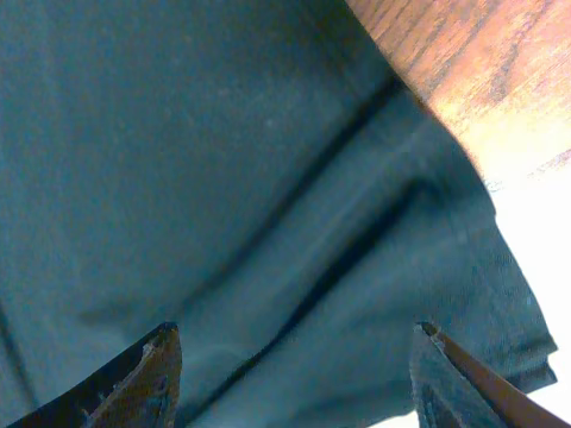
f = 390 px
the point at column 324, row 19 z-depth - 17.8 cm
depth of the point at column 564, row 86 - 15.5 cm
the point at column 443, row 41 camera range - 16.5 cm
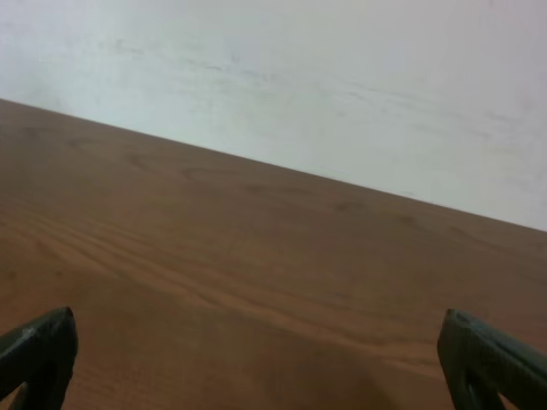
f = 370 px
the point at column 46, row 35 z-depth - 63.3 cm
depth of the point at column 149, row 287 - 34.3 cm
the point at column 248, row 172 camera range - 60.1 cm
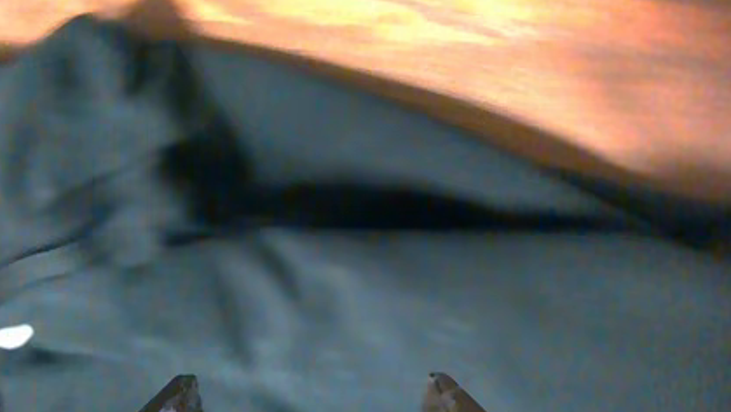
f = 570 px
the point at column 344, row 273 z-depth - 20.8 cm
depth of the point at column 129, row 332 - 23.0 cm
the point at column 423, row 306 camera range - 20.6 cm
